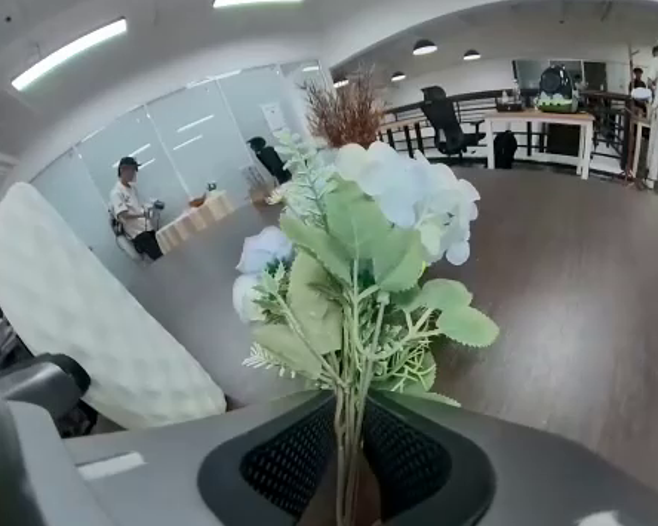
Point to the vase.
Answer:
[83, 308]

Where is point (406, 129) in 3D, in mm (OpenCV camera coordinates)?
(1094, -1973, 2916)

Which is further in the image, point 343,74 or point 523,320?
point 343,74

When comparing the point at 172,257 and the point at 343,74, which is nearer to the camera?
the point at 172,257

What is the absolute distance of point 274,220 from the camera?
21.59 inches

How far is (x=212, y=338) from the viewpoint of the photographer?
0.793ft

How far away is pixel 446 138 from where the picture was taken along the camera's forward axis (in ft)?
7.355

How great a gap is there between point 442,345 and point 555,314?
0.310 ft

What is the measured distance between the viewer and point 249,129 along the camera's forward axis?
10.253ft

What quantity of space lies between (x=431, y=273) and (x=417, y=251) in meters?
0.110

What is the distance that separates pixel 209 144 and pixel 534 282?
3.716 metres

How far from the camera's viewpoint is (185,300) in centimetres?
35.6

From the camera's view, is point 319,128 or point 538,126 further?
point 538,126

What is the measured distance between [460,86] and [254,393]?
7.603m

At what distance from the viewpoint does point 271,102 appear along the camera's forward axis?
3.198 m

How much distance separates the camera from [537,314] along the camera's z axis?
12.5 cm

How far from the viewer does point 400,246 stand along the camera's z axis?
11.5 centimetres

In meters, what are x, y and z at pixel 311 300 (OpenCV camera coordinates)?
(-0.010, 0.020, 0.122)
